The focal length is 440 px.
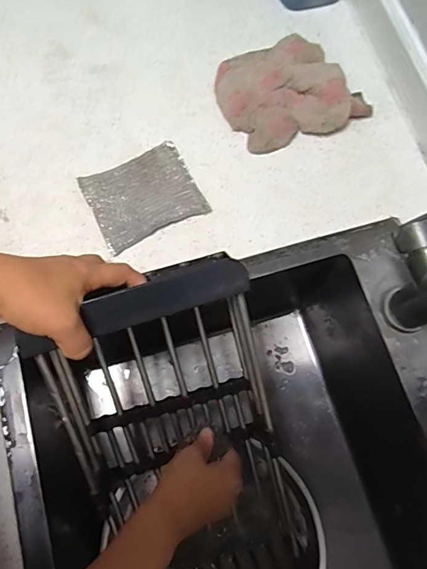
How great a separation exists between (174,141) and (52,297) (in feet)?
0.818

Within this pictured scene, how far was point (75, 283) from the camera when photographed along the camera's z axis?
332mm

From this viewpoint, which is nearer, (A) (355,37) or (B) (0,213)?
(B) (0,213)

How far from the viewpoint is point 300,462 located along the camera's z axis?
60.0cm

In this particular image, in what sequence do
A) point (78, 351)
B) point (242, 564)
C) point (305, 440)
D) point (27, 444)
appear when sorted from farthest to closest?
point (305, 440), point (242, 564), point (27, 444), point (78, 351)

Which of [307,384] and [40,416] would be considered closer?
[40,416]

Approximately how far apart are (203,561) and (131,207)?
40.5 cm

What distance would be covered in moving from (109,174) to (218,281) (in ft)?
0.610

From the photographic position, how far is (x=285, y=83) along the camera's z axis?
19.11 inches

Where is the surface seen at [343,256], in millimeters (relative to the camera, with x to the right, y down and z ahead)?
(139, -30, 473)

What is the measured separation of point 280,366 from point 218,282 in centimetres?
32.1

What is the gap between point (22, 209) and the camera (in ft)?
1.478

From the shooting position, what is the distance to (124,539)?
35.7cm

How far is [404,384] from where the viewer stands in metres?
0.453

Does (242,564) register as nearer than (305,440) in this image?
Yes

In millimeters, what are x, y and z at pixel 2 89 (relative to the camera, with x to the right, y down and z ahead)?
(-236, -219, 481)

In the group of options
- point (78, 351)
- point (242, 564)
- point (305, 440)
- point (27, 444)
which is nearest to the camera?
point (78, 351)

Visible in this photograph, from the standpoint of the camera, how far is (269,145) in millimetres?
487

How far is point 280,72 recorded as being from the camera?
19.28 inches

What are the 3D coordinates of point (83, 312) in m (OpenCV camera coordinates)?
(-0.099, 0.021, 0.334)

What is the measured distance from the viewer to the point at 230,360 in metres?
0.645

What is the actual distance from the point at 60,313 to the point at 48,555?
22.2 centimetres

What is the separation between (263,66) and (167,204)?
20.5 centimetres
